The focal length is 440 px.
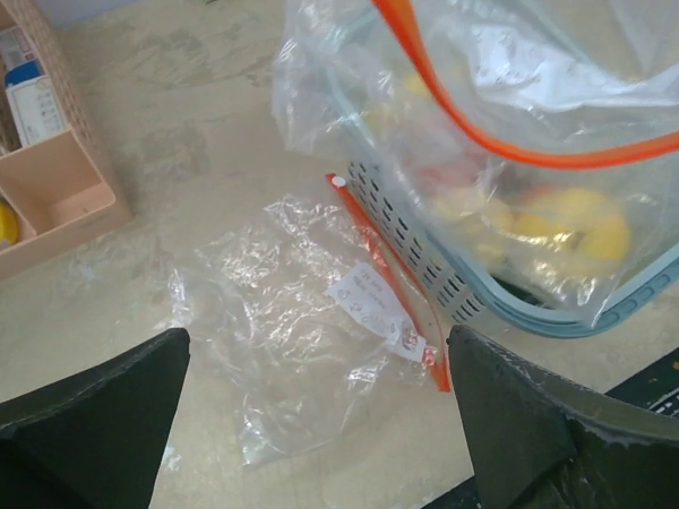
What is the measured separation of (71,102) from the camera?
482 mm

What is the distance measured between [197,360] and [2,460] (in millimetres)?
385

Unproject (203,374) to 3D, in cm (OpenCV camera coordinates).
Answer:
(-13.2, 11.7, 42.4)

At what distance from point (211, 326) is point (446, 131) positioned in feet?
0.950

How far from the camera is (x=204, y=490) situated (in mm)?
389

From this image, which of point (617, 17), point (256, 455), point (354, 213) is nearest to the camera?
point (256, 455)

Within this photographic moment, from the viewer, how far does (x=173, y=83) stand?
1.797 ft

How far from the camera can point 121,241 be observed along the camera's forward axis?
47.3 centimetres

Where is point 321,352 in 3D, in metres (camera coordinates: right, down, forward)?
(-0.017, 0.096, 0.432)

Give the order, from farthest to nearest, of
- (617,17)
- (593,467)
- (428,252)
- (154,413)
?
(617,17), (428,252), (154,413), (593,467)

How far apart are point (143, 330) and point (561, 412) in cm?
43.7

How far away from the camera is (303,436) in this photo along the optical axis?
40.5 cm

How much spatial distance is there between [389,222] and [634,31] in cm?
44.3

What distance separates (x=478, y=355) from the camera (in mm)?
114

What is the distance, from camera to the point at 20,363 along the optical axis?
0.428 m

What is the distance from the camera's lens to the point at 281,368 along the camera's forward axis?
0.427 metres

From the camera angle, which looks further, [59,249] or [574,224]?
[59,249]

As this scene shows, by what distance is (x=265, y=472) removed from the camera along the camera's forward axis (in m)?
0.394

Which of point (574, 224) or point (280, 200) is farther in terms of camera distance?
point (280, 200)

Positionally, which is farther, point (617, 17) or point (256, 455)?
point (617, 17)

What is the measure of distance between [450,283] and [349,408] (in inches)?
6.17

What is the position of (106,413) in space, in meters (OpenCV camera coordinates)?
(-0.048, 0.033, 0.090)

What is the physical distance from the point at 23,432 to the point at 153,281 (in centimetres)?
41.6
